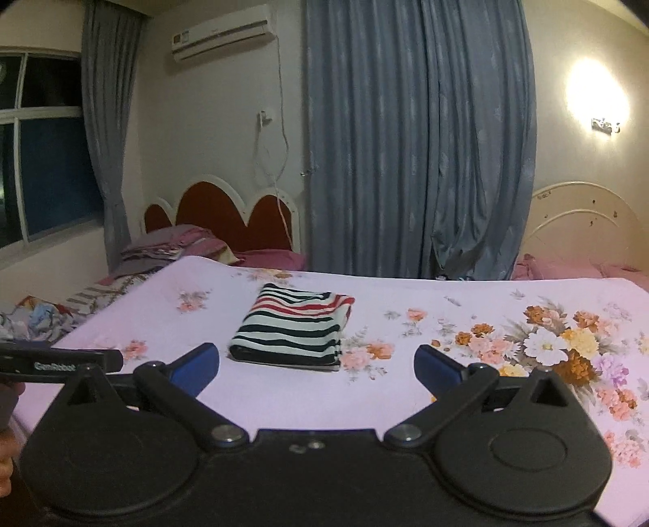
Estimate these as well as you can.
In this image, is point column 274, row 138 over 10ft away from the camera? (yes/no)
Answer: No.
So how far away from us is point column 156, row 196 in this picture, in feet?
Answer: 7.2ft.
point column 180, row 345 or point column 385, row 194 nearer to camera
Answer: Point column 180, row 345.
